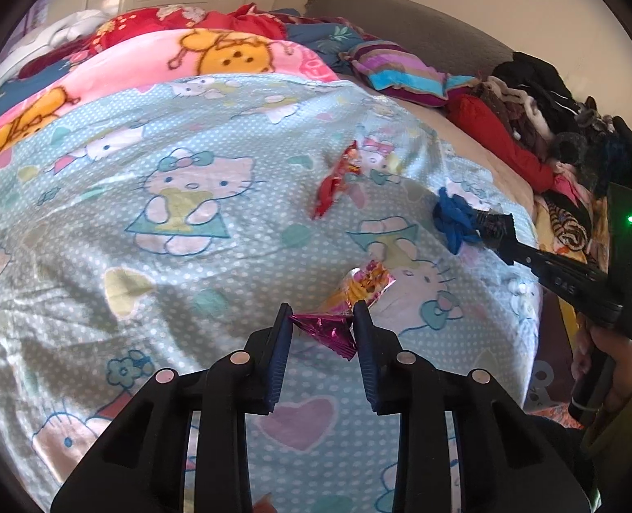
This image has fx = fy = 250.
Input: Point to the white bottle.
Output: not in frame
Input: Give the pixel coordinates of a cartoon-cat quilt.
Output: (x=198, y=253)
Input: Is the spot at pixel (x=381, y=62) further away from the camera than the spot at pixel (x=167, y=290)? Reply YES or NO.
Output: YES
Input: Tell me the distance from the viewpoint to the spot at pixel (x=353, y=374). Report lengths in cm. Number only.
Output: 12
